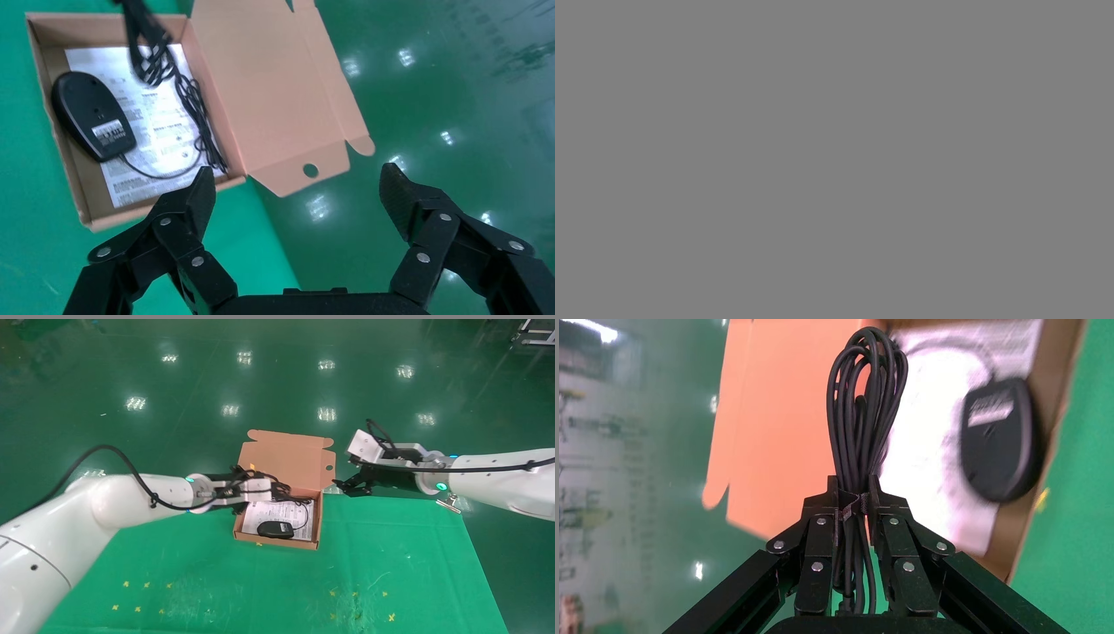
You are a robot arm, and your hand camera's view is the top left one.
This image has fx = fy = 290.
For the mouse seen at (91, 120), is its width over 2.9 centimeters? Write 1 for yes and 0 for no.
1
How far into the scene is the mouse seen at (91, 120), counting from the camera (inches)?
12.6
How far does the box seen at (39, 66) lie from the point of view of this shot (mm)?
315
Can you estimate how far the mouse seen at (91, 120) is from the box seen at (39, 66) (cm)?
8.1
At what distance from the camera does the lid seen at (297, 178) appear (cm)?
40.3
